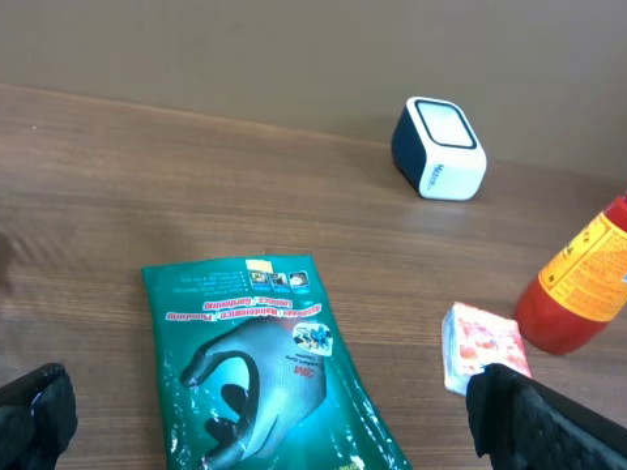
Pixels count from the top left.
How far sideways, vertically and forward or back is the green glove package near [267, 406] from the tool tip? Answer: Left 0.7 centimeters, down 12.4 centimeters, forward 10.6 centimeters.
How big is the sideways gap from the hand to the printed label near [592, 278], and which way? Answer: Right 23.0 centimeters.
From the tips of the fingers, how far forward along the approach axis is the printed label near [592, 278]? Answer: Around 19.4 centimeters.
